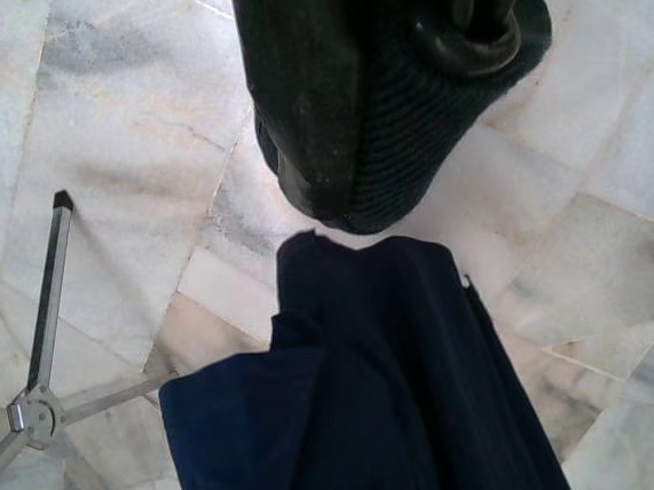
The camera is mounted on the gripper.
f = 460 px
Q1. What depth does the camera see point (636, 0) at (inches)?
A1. approximately 25.6 in

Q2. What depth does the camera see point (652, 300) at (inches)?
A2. approximately 33.8 in

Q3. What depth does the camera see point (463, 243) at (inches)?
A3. approximately 32.2 in

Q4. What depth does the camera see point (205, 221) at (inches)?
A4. approximately 32.5 in

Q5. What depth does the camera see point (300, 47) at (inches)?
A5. approximately 3.4 in

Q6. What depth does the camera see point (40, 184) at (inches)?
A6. approximately 32.7 in

